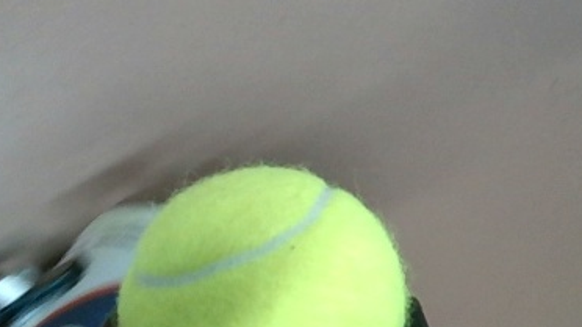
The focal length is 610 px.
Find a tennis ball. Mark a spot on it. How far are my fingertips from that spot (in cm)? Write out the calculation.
Where the fingertips would meet: at (266, 323), depth ~ 16.4 cm
Tennis ball: at (263, 294), depth ~ 11.5 cm
Ahead = object depth - fingertip depth = 11.5 - 16.4 = -4.9 cm
Right of the fingertips ~ 0.3 cm
Down from the fingertips ~ -2.3 cm
Total distance = sqrt(ahead**2 + right**2 + down**2) = sqrt((-4.9)**2 + 0.3**2 + (-2.3)**2) = 5.4 cm
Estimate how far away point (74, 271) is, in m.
0.30
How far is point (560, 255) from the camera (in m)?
0.42
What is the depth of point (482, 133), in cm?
39.8
